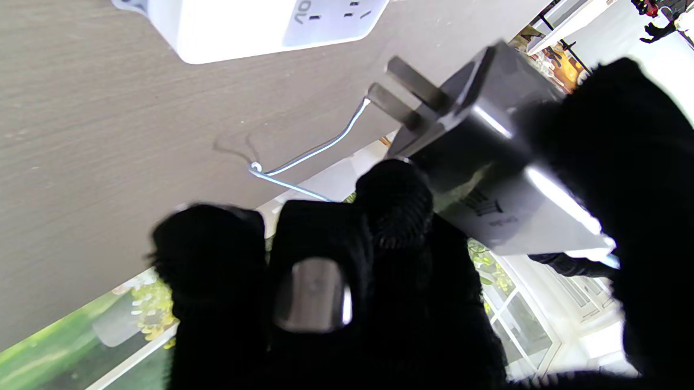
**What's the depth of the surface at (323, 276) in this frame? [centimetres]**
~6.1 centimetres

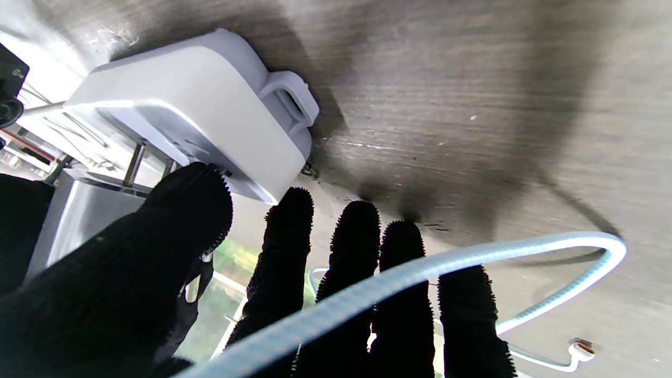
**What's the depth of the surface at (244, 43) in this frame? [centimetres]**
~7.7 centimetres

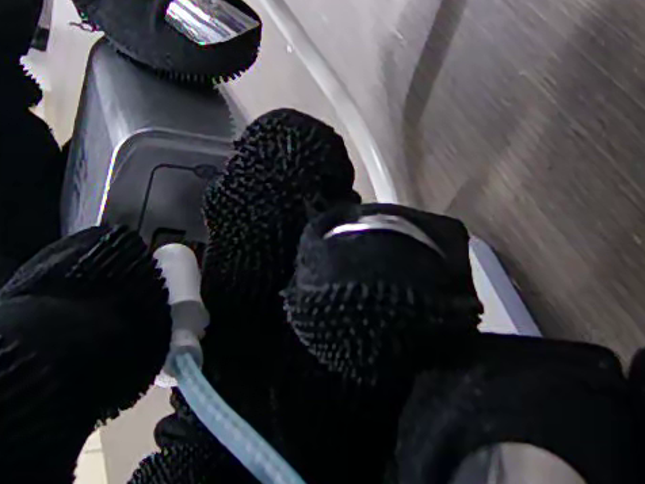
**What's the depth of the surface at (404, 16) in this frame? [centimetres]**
~21.6 centimetres

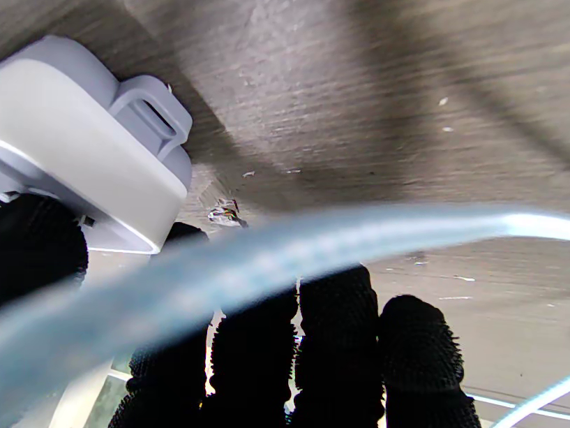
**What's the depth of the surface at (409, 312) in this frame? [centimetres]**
~11.1 centimetres

